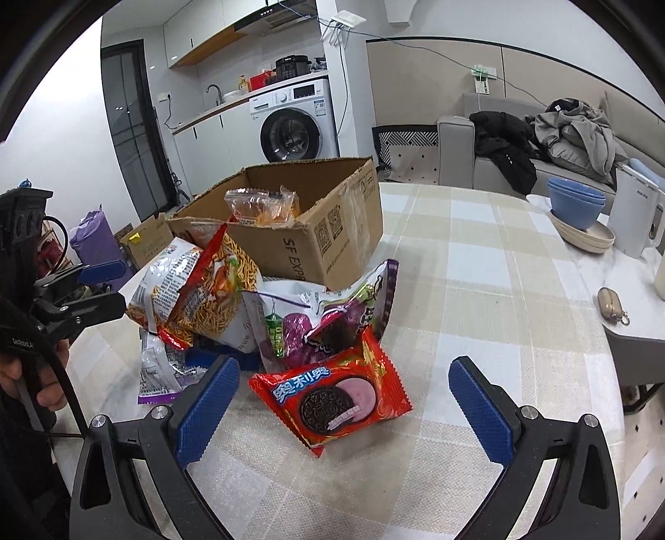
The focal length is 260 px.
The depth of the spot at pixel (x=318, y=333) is 135 millimetres.
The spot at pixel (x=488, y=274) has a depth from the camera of 245 millimetres.
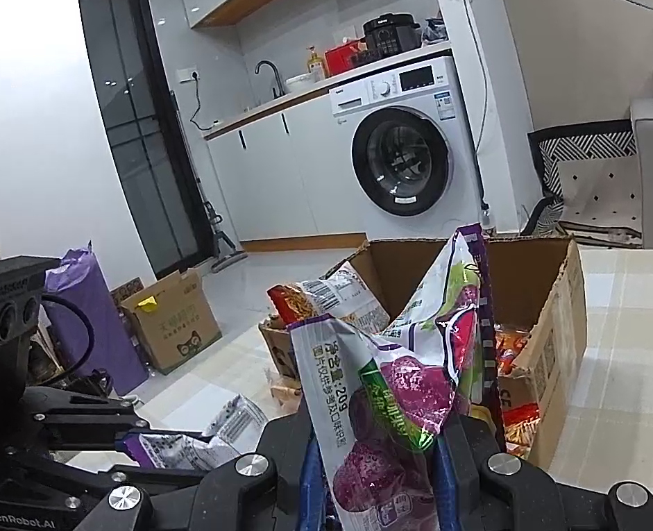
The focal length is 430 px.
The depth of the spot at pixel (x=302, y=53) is 2461 millimetres.
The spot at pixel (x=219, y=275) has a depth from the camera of 2642 millimetres.
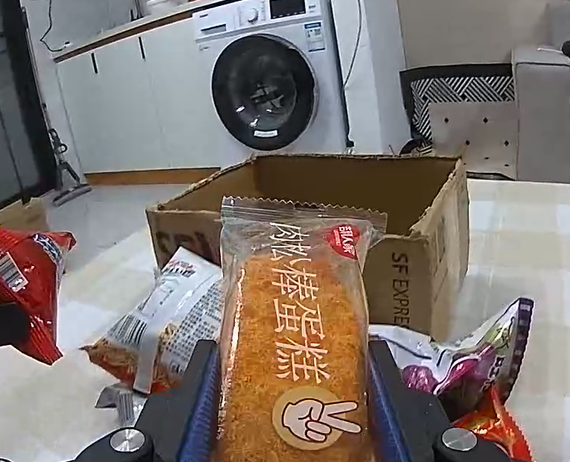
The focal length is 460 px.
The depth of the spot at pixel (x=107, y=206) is 2287 millimetres.
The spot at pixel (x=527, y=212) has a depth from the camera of 449 millimetres.
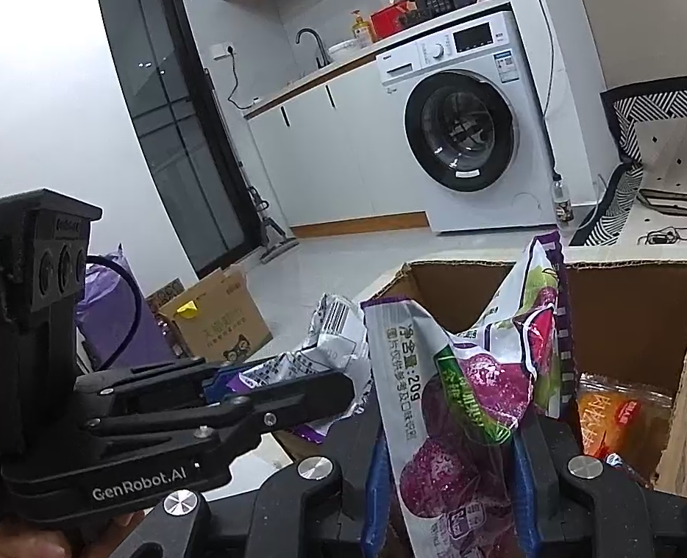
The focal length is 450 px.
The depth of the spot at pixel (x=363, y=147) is 2119 millimetres.
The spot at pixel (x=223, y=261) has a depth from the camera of 2736 millimetres.
